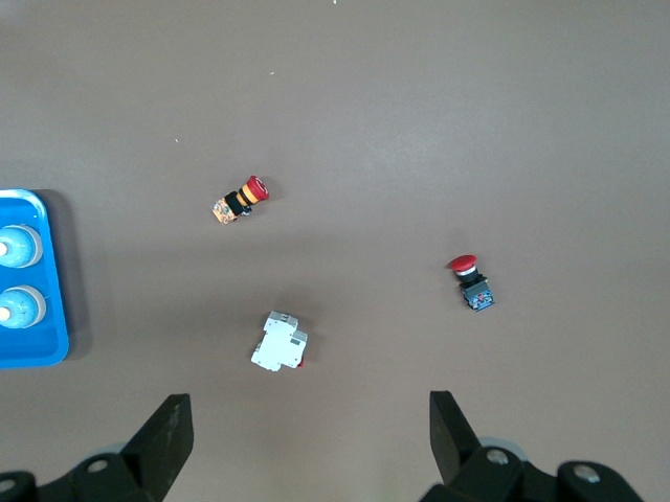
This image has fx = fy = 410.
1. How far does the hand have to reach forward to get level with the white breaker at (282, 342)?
41.6 centimetres along the approach axis.
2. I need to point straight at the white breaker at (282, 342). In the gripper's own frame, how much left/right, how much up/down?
Go 6.6 centimetres to the left and 12.0 centimetres down.
